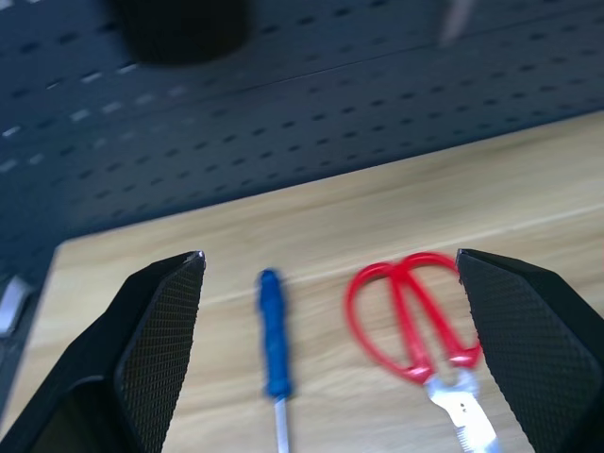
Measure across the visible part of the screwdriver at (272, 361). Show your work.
Actual size ≈ 1.6 cm
Opposite edges: (264, 362), (289, 360)
Size in pixels = √((289 - 264)² + (362 - 360)²) = 25 px
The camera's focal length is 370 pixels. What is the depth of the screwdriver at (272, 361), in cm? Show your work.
Depth = focal length × actual size / size in pixels = 370 × 1.6 / 25 = 23.7 cm
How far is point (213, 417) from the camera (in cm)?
23.1
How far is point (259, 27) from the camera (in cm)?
22.9
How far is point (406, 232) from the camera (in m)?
0.29
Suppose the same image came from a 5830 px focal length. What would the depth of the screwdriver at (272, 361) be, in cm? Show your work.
Depth = focal length × actual size / size in pixels = 5830 × 1.6 / 25 = 373.1 cm
